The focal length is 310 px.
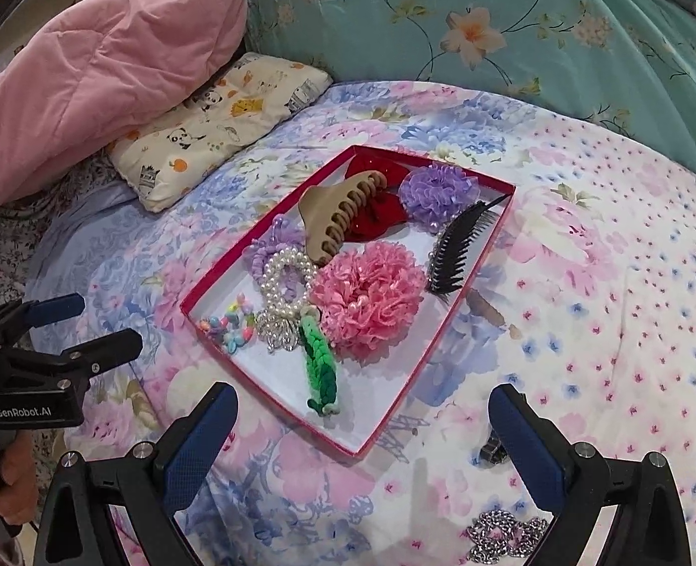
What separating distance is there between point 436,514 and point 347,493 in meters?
0.060

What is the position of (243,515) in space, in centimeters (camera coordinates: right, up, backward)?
(-8.0, -17.0, -16.9)

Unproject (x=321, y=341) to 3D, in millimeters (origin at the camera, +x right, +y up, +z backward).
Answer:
(-18, -40, -209)

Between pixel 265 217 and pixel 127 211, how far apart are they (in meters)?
0.362

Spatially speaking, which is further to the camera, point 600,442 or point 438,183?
point 438,183

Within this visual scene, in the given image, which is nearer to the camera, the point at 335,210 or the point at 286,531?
the point at 286,531

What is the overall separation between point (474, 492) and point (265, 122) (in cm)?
61.4

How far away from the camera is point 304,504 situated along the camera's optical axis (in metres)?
0.166

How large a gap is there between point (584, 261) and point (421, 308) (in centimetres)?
17.8

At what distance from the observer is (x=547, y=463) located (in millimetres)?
58

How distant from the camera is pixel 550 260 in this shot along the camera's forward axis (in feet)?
0.786

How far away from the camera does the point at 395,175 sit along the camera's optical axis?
1.092 ft

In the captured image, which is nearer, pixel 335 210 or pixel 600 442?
pixel 600 442

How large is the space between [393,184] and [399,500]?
0.299m

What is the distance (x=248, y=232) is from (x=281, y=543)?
0.283 m

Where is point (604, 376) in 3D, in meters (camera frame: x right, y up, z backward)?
(0.200, -0.071, -0.170)

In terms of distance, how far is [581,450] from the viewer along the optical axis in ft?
0.185

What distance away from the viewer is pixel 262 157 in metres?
0.459

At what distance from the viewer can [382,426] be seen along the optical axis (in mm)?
173

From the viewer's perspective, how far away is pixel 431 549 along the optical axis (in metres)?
0.134

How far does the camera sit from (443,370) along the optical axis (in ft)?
0.685

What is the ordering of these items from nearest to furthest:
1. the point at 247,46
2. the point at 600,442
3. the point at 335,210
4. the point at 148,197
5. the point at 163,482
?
the point at 163,482
the point at 600,442
the point at 335,210
the point at 148,197
the point at 247,46

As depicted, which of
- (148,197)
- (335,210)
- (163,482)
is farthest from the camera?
(148,197)
